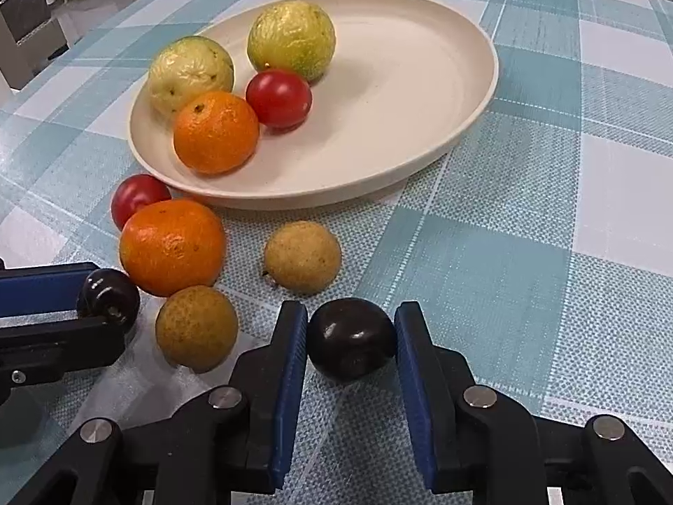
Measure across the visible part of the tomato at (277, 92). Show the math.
Physical size ≈ 3.3 cm
Edges: (264, 70), (298, 127)
Apparent size = √((298 - 264)² + (127 - 70)²) = 66 px
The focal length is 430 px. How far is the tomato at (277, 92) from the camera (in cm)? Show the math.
Distance = focal length · physical size / apparent size = 430 · 3.3 / 66 = 21.5 cm
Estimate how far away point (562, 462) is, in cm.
6.3
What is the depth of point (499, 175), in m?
0.184
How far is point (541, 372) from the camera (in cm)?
12.5
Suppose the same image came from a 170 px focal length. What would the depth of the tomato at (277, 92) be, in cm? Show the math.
Distance = focal length · physical size / apparent size = 170 · 3.3 / 66 = 8.5 cm
